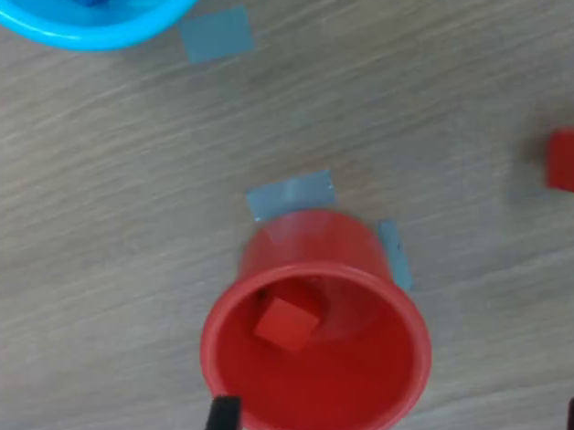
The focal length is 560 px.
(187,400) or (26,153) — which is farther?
(187,400)

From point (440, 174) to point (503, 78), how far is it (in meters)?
0.051

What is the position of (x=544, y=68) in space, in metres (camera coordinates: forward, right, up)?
(0.249, 0.113, 0.065)

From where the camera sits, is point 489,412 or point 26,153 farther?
point 489,412

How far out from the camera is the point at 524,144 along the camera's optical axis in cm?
26.4

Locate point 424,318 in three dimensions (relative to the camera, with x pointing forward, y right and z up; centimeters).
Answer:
(30.7, 7.5, -5.7)

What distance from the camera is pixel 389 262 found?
11.54 inches

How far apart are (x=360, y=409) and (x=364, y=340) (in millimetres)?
43

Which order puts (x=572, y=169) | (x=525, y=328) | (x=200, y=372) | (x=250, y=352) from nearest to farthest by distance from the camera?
(x=572, y=169) < (x=250, y=352) < (x=525, y=328) < (x=200, y=372)

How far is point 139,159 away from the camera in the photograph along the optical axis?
10.87 inches

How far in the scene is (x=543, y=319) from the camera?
0.303 meters

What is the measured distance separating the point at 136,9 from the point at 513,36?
0.158 m

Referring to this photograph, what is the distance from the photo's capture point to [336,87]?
0.843 ft

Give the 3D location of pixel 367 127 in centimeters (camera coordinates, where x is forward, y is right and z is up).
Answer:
(26.4, 3.8, 4.1)

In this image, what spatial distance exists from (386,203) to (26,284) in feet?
0.656

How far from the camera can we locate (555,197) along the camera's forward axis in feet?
0.899

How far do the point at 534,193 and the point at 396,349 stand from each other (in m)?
0.102

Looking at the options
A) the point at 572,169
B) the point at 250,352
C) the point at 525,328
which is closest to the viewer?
the point at 572,169

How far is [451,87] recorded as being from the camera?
0.255 metres

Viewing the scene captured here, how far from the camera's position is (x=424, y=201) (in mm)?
278

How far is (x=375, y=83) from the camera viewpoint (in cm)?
25.5

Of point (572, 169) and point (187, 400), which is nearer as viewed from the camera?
point (572, 169)
